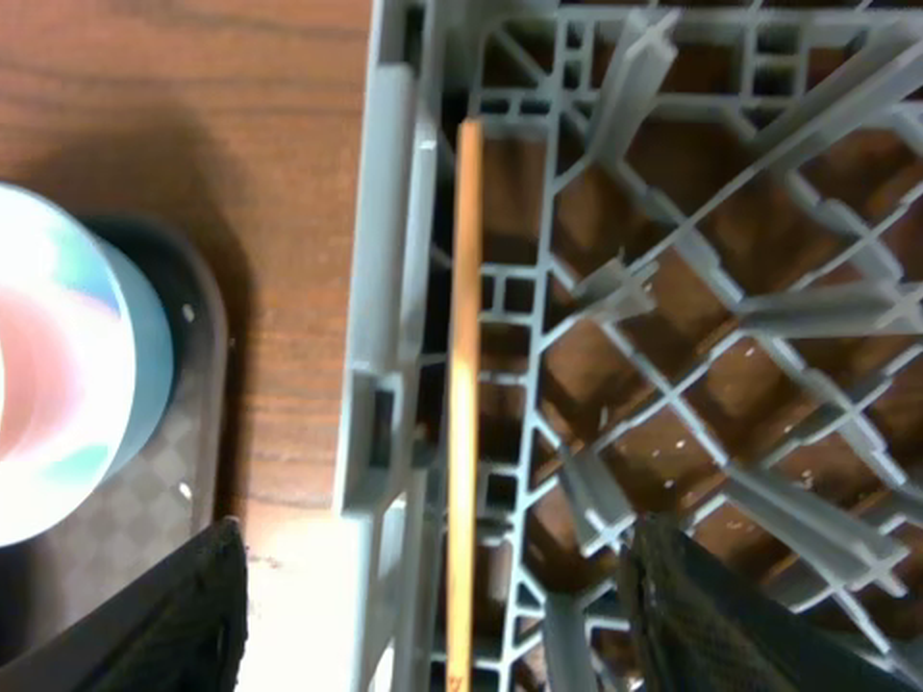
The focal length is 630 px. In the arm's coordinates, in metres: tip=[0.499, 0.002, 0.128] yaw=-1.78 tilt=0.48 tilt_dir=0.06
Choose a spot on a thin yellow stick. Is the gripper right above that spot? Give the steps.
Thin yellow stick: at (466, 248)
Where the gripper would land: (463, 483)
Offset right in the picture: about 0.002 m
Offset up in the picture: about 0.058 m
Picture right, in the arm's axes = (cos(yaw), sin(yaw)) = (cos(-1.78), sin(-1.78)) = (-0.208, -0.978)
Picture up, in the arm's axes = (-sin(yaw), cos(yaw)) = (0.978, -0.208)
Move = offset right * picture right + offset up * picture up = 0.002 * (-0.208, -0.978) + 0.058 * (0.978, -0.208) = (0.056, -0.014) m
Target = tip + move = (0.499, 0.002) + (0.056, -0.014) = (0.555, -0.012) m
Distance to move = sqrt(0.056^2 + (-0.014)^2) = 0.058 m
Lined up (within 0.02 m)? 0.058 >= 0.02, so no
